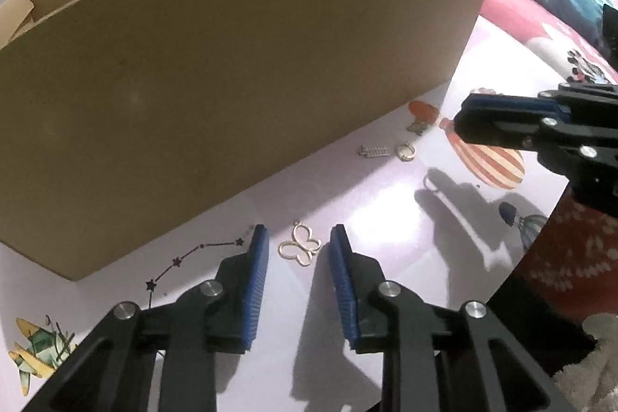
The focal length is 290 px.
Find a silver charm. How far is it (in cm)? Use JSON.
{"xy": [374, 150], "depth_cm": 15.7}
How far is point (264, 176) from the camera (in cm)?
14.3
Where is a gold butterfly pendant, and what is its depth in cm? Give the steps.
Location: (298, 249)
Edges: (291, 260), (311, 229)
Apparent span = √((311 - 291)² + (260 - 229)²) = 37 px
True span ≈ 1.7 cm
Depth = focal length × true span / apparent span = 290 × 1.7 / 37 = 13.3 cm
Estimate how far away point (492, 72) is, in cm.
20.1
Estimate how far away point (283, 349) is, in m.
0.101
